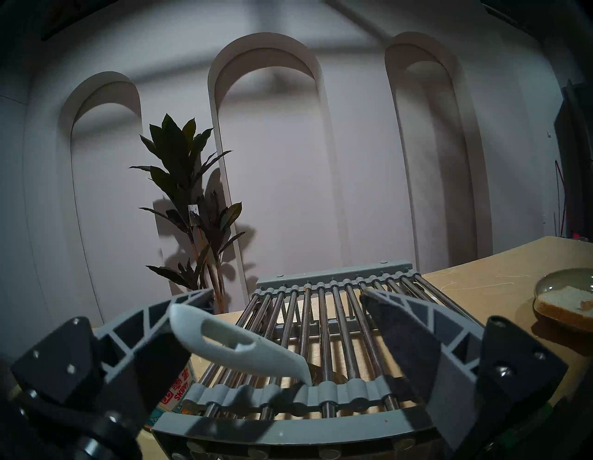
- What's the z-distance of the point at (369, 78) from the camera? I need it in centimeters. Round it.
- Around 151 cm.
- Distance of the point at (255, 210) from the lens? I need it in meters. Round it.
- Around 1.71 m.
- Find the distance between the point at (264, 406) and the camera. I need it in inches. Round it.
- Roughly 5 in.
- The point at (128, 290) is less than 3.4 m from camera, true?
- yes
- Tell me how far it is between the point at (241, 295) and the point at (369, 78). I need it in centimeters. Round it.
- Just about 180 cm.
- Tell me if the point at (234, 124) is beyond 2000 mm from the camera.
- no
